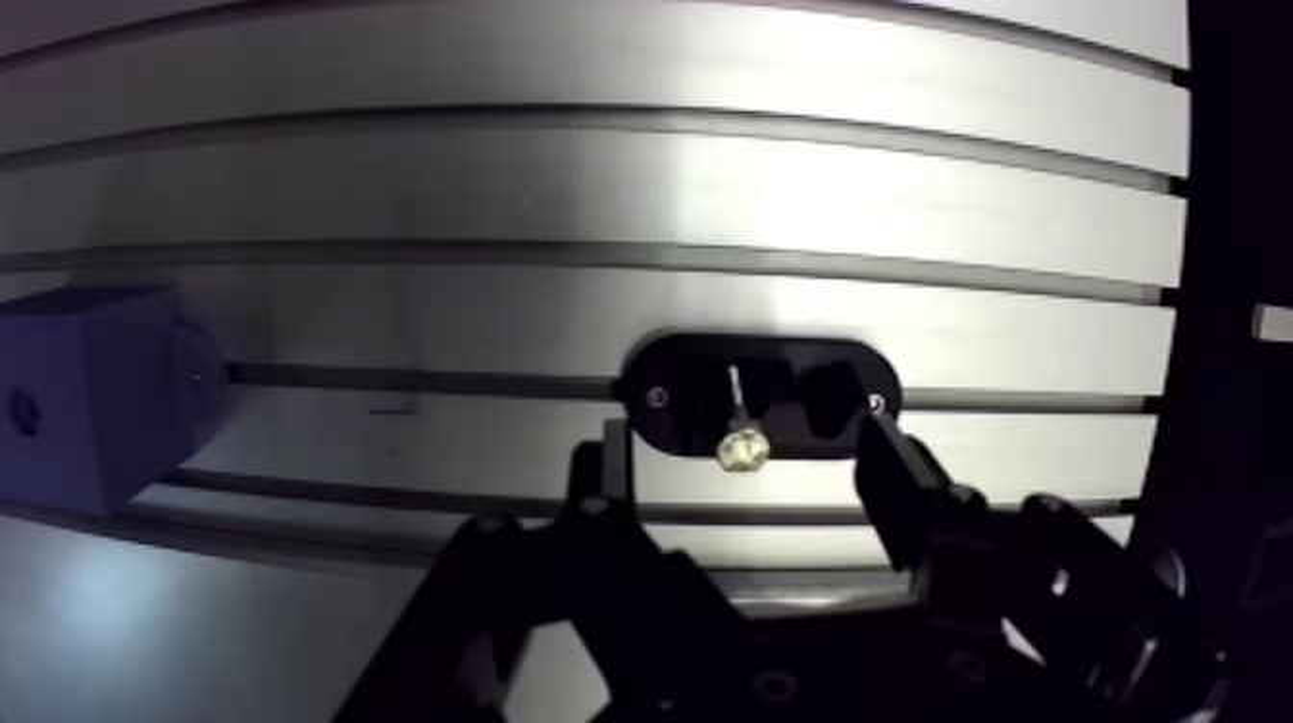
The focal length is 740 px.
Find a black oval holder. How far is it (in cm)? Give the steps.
Position in the image: (674, 395)
Opposite edges: (614, 393), (901, 398)
Size in the image = √((901 − 614)² + (398 − 393)²) = 287 px
Physical size ≈ 10.8 cm
Distance from the camera = focal length × physical size / size in the image = 740 × 10.8 / 287 = 27.8 cm
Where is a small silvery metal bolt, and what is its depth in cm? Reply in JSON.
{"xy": [737, 427], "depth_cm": 22.9}
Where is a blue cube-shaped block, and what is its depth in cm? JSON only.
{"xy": [89, 395], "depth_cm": 21.1}
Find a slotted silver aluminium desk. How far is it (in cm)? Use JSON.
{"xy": [576, 172], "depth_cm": 25.6}
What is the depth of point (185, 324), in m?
0.268
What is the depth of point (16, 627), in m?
0.308
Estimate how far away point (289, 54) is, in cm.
24.6
